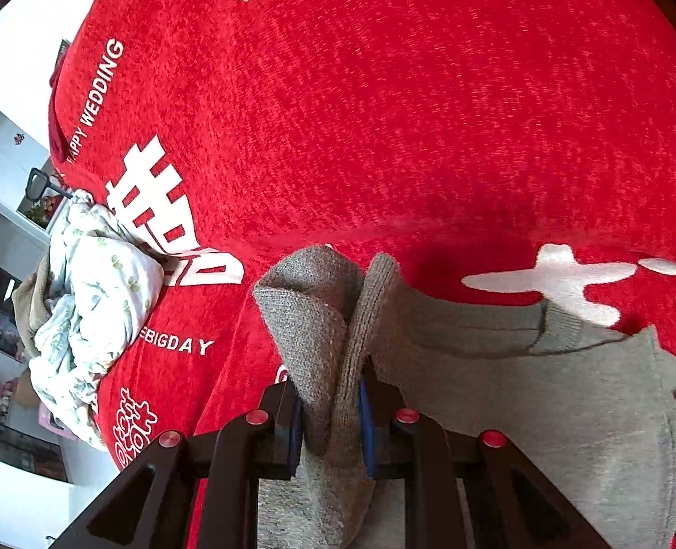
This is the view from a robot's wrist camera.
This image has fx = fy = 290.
Operator: Between the point at (x=436, y=166) and the point at (x=487, y=284), which is nearer the lens?
Robot: the point at (x=436, y=166)
Operator: Guess how far the point at (x=153, y=197) is from the lens.
Robot: around 40.0 centimeters
Operator: The point at (x=120, y=170) — depth?
Robot: around 39.4 centimeters
Operator: the point at (x=345, y=396) vs the point at (x=221, y=499), which is further away
Robot: the point at (x=345, y=396)
Operator: please estimate depth for the point at (x=163, y=230)
Robot: around 44.8 centimeters
